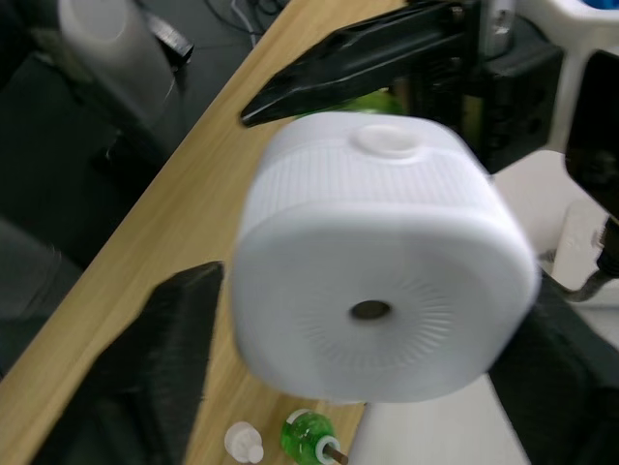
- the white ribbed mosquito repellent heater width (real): 5.3 centimeters
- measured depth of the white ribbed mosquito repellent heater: 6.7 centimeters
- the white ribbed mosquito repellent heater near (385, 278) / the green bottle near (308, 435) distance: 27.0 centimeters
